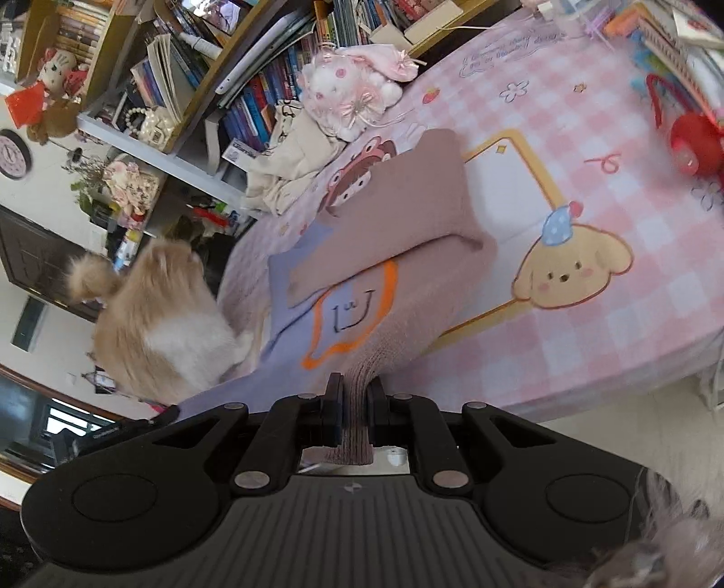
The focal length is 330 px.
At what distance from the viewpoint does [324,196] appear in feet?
2.011

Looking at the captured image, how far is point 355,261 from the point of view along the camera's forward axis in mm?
390

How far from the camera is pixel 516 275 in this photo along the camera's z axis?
0.844 feet

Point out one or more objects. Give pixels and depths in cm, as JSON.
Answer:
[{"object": "pink plush toy", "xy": [349, 95], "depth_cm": 52.8}, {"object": "sweater", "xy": [407, 235], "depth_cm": 32.5}]

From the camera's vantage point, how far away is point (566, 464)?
5.3 centimetres

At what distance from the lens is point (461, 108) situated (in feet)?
1.302

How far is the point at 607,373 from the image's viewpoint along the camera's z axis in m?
0.170

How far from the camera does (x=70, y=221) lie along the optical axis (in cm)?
126.5

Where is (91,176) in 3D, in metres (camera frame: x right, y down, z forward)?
(-0.897, -0.433, 0.857)

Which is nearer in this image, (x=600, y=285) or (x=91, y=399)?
(x=600, y=285)

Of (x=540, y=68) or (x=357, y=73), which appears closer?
(x=540, y=68)

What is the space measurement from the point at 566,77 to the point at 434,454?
0.423 m

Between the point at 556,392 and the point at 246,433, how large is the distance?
0.208 m

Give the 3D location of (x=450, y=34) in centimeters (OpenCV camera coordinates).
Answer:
(18.9, -50.1, 46.7)

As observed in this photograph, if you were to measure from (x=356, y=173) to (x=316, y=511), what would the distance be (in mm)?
563

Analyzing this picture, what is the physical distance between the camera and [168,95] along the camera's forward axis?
53.9cm

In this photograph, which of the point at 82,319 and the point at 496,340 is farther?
the point at 82,319

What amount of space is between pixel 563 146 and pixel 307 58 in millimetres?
586
